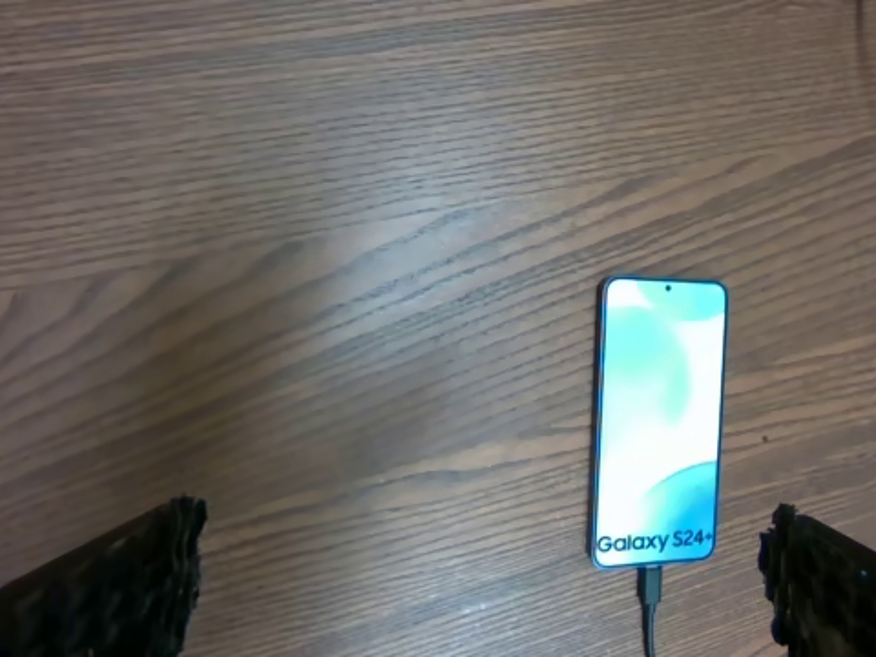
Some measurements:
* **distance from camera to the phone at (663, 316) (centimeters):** 32.1
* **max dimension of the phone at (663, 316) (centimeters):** 15.7
